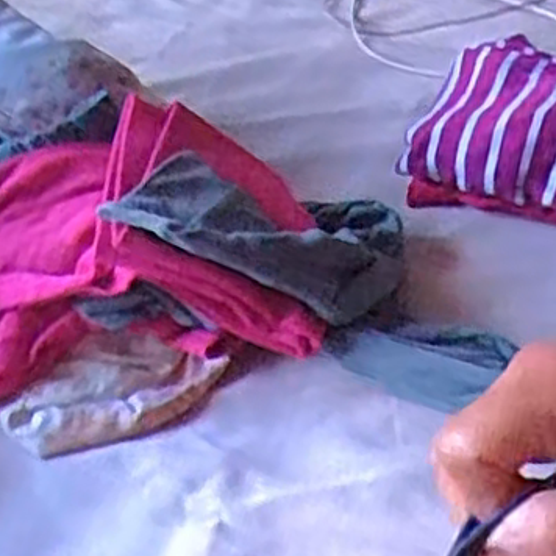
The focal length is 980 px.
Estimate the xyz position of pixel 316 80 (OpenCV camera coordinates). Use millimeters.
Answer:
(39, -204, 997)

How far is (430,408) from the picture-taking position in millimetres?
637

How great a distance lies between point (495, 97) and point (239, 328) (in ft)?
1.085

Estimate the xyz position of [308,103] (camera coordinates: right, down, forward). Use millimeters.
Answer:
(31, -175, 972)

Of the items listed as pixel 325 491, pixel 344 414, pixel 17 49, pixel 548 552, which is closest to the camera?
pixel 548 552

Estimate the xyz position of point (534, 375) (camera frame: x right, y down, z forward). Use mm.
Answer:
(71, 27, 271)

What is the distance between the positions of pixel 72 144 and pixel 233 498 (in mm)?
268

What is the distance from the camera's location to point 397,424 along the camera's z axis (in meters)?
0.632

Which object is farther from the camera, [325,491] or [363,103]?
[363,103]

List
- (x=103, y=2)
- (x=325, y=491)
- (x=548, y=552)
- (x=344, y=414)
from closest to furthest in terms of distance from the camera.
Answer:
(x=548, y=552)
(x=325, y=491)
(x=344, y=414)
(x=103, y=2)

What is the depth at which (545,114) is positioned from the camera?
78.0 cm

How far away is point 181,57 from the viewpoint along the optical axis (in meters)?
1.066

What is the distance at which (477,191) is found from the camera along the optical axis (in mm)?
790

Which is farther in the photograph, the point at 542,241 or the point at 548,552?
the point at 542,241

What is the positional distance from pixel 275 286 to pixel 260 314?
0.075ft

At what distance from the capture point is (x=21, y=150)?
69.4cm

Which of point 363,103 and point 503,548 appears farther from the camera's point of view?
point 363,103

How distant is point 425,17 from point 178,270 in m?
0.596

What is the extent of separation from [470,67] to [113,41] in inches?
17.53

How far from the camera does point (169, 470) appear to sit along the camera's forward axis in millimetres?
614

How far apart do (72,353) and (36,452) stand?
3.09 inches

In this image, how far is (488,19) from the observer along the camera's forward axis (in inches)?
41.56

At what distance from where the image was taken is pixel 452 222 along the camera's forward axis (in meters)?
0.789
